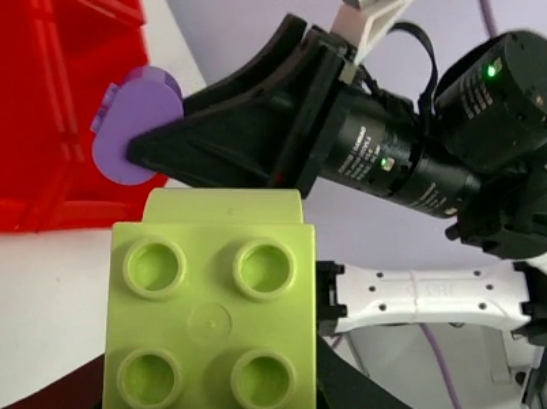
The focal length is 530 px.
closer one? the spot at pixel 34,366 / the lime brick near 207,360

The lime brick near 207,360 is closer to the camera.

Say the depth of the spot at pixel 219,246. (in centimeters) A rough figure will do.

9 cm, roughly.

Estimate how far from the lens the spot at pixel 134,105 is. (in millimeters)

Approximately 280 mm.

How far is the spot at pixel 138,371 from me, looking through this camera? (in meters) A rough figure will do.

It's 0.08 m away.

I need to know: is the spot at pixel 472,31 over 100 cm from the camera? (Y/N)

N

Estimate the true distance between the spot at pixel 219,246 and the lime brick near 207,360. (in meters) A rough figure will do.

It comes to 0.02 m.

